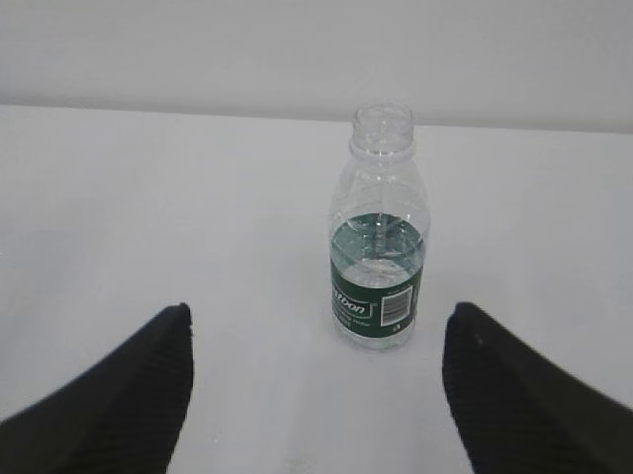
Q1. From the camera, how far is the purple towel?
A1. Not in view

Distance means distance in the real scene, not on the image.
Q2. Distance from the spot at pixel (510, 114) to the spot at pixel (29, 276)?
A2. ~49.6 cm

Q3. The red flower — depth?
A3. No red flower visible

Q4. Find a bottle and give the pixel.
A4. (380, 243)

